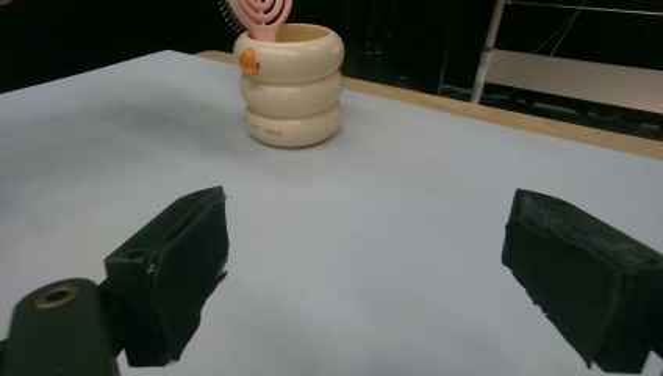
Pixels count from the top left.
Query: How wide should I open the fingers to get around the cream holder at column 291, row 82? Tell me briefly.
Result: 95 millimetres, roughly.
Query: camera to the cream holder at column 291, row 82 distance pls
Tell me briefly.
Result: That's 295 millimetres.
